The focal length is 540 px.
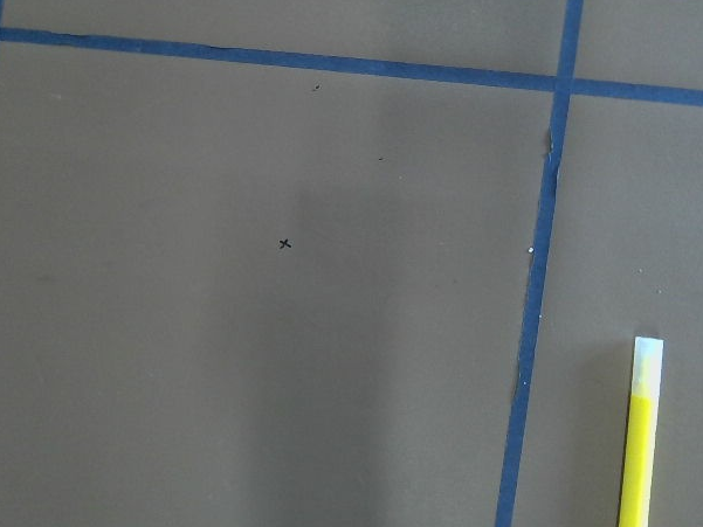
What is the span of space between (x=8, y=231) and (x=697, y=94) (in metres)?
0.473

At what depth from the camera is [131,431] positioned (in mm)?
375

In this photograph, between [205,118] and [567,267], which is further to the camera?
[205,118]

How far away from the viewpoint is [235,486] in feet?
1.200

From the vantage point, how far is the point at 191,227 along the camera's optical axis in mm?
372

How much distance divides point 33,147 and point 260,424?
0.255 meters

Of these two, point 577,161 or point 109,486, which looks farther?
point 109,486

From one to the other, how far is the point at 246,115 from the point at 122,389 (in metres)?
0.209

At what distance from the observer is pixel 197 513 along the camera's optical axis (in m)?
0.368

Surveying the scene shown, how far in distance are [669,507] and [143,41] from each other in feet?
1.523

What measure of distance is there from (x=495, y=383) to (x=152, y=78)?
1.022ft

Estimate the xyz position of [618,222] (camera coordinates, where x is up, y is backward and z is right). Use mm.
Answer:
(26, -342, 169)

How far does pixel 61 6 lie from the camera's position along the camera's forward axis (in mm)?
386

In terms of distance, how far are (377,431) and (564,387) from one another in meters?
0.123

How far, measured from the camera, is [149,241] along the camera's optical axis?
1.233ft

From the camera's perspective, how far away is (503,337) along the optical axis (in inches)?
13.72

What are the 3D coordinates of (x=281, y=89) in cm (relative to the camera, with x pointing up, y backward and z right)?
(11.8, -36.7, -4.8)

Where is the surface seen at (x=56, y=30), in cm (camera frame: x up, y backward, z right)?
(16.7, -38.6, -21.1)

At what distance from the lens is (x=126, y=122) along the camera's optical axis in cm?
37.9

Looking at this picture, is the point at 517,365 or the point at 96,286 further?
the point at 96,286

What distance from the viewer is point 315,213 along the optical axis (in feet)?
1.192
